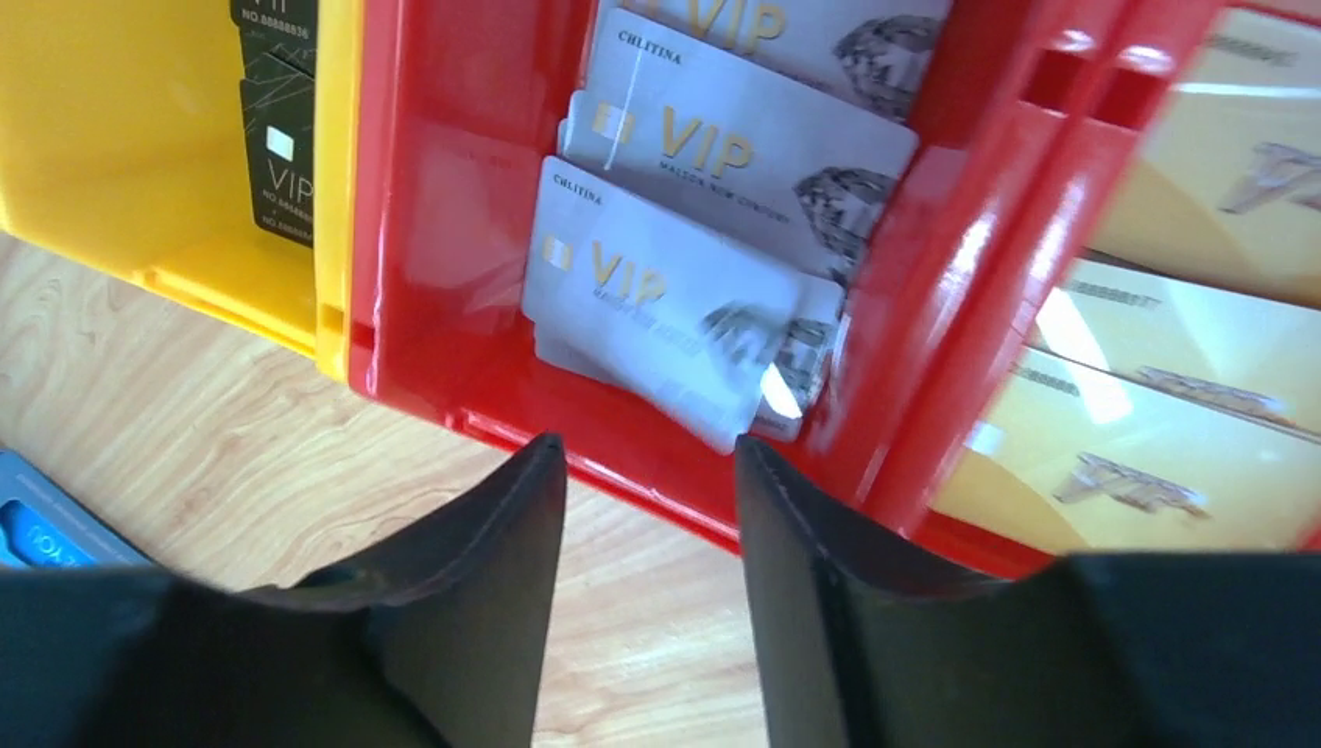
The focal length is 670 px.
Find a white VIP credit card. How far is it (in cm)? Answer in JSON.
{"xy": [662, 296], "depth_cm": 19.6}
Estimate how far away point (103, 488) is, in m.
0.370
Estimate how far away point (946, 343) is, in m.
0.113
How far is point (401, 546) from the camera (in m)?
0.085
